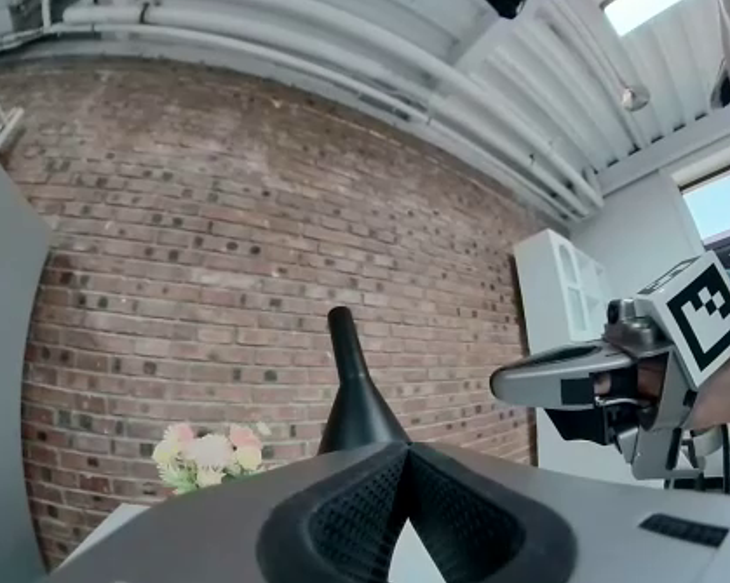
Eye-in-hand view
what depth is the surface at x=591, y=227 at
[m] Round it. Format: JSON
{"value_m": 2.08}
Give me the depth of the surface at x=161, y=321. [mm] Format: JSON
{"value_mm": 695}
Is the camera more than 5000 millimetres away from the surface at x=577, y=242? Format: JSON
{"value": false}
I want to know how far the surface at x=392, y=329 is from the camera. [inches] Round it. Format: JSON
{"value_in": 40}
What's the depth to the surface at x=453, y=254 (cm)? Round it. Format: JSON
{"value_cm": 130}
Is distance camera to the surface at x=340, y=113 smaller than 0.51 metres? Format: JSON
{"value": false}
